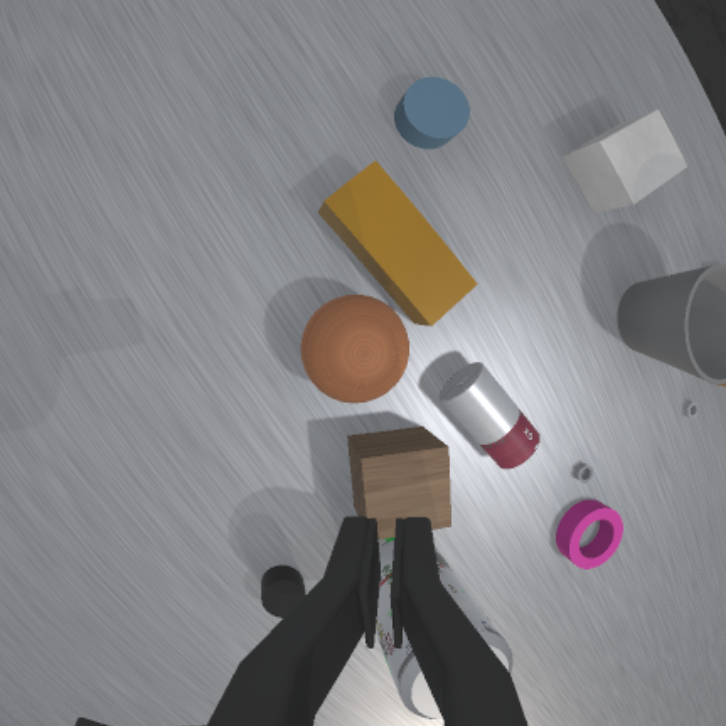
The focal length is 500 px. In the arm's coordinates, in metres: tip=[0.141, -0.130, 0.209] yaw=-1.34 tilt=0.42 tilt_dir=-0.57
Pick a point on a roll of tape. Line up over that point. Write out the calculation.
Roll of tape: pixel (600, 541)
Where the gripper would land: (318, 407)
Offset right in the image ~ 0.205 m
Offset up in the image ~ -0.118 m
Image right, in the arm's axes = (cos(yaw), sin(yaw)) = (cos(-1.34), sin(-1.34)) = (0.229, -0.973)
Image up, in the arm's axes = (-sin(yaw), cos(yaw)) = (0.973, 0.229)
Move = offset right * image right + offset up * image up = 0.205 * (0.229, -0.973) + (-0.118) * (0.973, 0.229) = (-0.068, -0.226) m
Target = tip + move = (0.141, -0.130) + (-0.068, -0.226) = (0.073, -0.356) m
Length of the move = sqrt((-0.068)**2 + (-0.226)**2) = 0.236 m
Lined up before the move (within 0.02 m)? 0.236 >= 0.02, so no
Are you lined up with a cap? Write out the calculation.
Cap: pixel (282, 590)
Where the gripper would land: (318, 407)
Offset right in the image ~ -0.031 m
Offset up in the image ~ -0.107 m
Image right, in the arm's axes = (cos(yaw), sin(yaw)) = (cos(-1.34), sin(-1.34)) = (0.229, -0.973)
Image up, in the arm's axes = (-sin(yaw), cos(yaw)) = (0.973, 0.229)
Move = offset right * image right + offset up * image up = -0.031 * (0.229, -0.973) + (-0.107) * (0.973, 0.229) = (-0.111, 0.006) m
Target = tip + move = (0.141, -0.130) + (-0.111, 0.006) = (0.030, -0.124) m
Length of the move = sqrt((-0.111)**2 + 0.006**2) = 0.111 m
Lined up (within 0.02 m)? 0.111 >= 0.02, so no
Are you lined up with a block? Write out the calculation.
Block: pixel (400, 477)
Where the gripper would land: (318, 407)
Offset right in the image ~ 0.037 m
Offset up in the image ~ -0.030 m
Image right, in the arm's axes = (cos(yaw), sin(yaw)) = (cos(-1.34), sin(-1.34)) = (0.229, -0.973)
Image up, in the arm's axes = (-sin(yaw), cos(yaw)) = (0.973, 0.229)
Move = offset right * image right + offset up * image up = 0.037 * (0.229, -0.973) + (-0.030) * (0.973, 0.229) = (-0.021, -0.043) m
Target = tip + move = (0.141, -0.130) + (-0.021, -0.043) = (0.120, -0.173) m
Length of the move = sqrt((-0.021)**2 + (-0.043)**2) = 0.048 m
Lined up (within 0.02 m)? 0.048 >= 0.02, so no
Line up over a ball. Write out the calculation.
Ball: pixel (354, 349)
Where the gripper would land: (318, 407)
Offset right in the image ~ 0.014 m
Offset up in the image ~ 0.038 m
Image right, in the arm's axes = (cos(yaw), sin(yaw)) = (cos(-1.34), sin(-1.34)) = (0.229, -0.973)
Image up, in the arm's axes = (-sin(yaw), cos(yaw)) = (0.973, 0.229)
Move = offset right * image right + offset up * image up = 0.014 * (0.229, -0.973) + 0.038 * (0.973, 0.229) = (0.040, -0.005) m
Target = tip + move = (0.141, -0.130) + (0.040, -0.005) = (0.181, -0.135) m
Length of the move = sqrt(0.040**2 + (-0.005)**2) = 0.040 m
Lined up before the move (within 0.02 m)? 0.040 >= 0.02, so no
